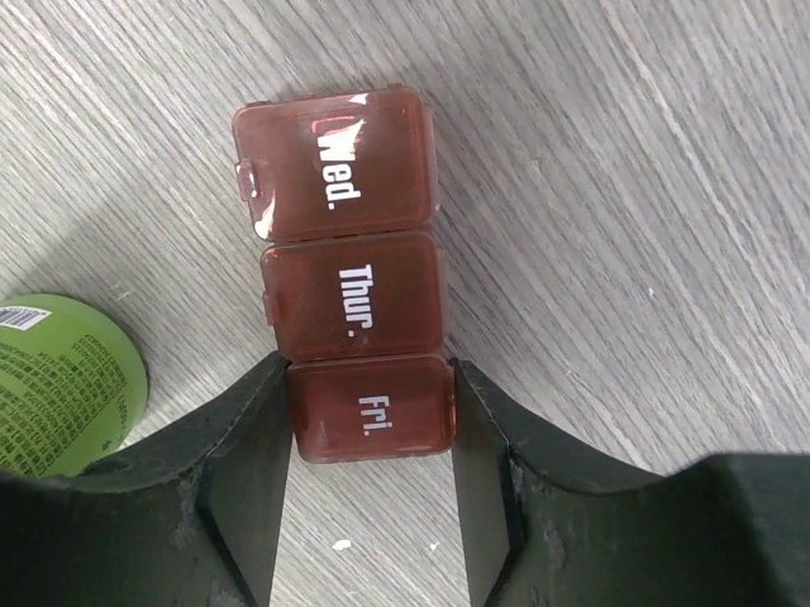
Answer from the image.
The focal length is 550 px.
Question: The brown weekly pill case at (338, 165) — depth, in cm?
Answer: Close to 11.0 cm.

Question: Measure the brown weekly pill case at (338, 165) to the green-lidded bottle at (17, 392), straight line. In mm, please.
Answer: Roughly 81 mm.

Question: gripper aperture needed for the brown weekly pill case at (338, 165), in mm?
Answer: 39 mm wide.

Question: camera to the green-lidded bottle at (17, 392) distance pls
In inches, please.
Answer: Its depth is about 4.4 in.

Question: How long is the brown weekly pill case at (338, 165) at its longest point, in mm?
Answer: Probably 82 mm.

